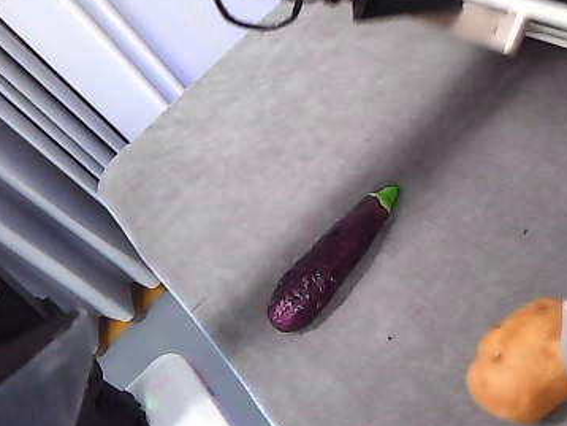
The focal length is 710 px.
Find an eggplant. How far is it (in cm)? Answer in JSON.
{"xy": [331, 263], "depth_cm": 62.3}
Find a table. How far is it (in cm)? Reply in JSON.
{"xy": [498, 184], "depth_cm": 62.5}
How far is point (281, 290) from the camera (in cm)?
62.3
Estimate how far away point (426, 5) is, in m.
0.535
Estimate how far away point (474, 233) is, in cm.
60.5
